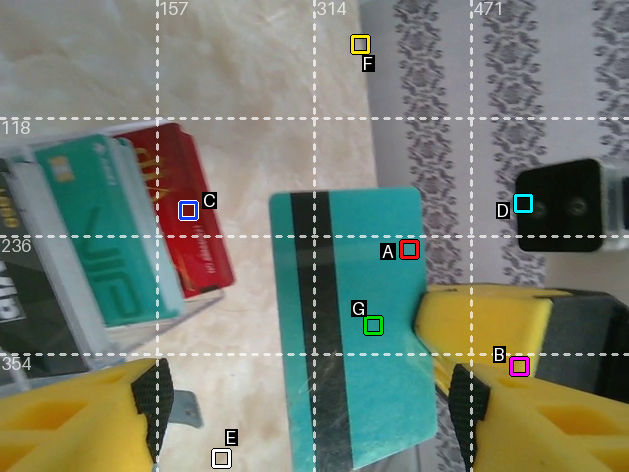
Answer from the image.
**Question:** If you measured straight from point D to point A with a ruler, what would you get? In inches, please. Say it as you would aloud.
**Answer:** Four inches.

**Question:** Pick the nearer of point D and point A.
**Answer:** Point A.

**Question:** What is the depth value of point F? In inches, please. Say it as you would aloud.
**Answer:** Twenty-four inches.

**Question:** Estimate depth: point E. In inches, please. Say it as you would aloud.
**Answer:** Twelve inches.

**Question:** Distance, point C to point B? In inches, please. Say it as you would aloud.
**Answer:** Six inches.

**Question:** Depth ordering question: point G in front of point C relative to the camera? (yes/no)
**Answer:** Yes.

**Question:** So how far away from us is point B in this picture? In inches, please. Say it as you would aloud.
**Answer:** Five inches.

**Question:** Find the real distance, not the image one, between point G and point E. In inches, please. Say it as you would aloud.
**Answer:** Ten inches.

